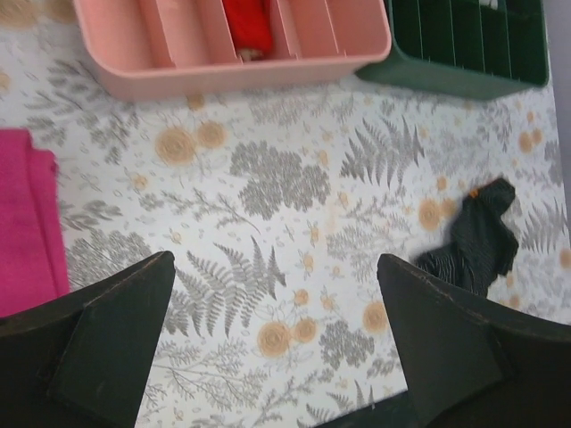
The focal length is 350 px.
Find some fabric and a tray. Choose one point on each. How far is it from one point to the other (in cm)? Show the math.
Fabric: at (480, 253), depth ≈ 49.3 cm
Tray: at (155, 49), depth ≈ 33.3 cm
Difference across the image ≈ 45.7 cm
Depth difference = 49.3 - 33.3 = 16.0 cm
Total distance = √(difference across the image² + depth difference²) = √(45.7² + 16.0²) = 48.4 cm
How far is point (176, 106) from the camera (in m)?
0.365
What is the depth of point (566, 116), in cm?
68.5
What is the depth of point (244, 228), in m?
0.389
